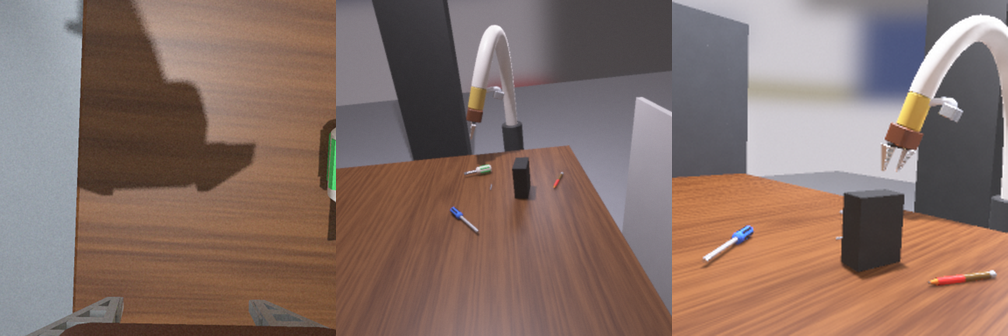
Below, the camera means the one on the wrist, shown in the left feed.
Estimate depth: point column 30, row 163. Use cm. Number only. 84.0
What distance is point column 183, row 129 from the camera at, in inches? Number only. 8.1
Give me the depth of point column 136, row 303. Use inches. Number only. 9.9
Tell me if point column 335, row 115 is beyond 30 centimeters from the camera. No
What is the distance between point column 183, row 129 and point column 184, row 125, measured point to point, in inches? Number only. 0.1
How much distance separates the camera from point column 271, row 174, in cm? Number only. 22.3
